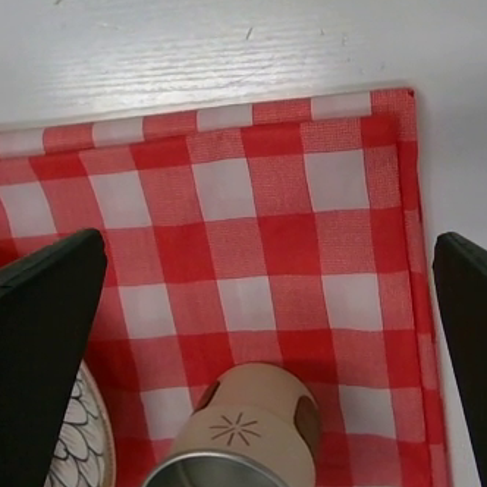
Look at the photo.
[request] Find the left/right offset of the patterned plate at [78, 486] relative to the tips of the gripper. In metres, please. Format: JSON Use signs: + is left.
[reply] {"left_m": 0.117}
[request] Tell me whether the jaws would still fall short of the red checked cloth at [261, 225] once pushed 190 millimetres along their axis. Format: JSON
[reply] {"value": false}
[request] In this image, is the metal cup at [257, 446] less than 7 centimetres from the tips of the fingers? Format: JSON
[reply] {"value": false}
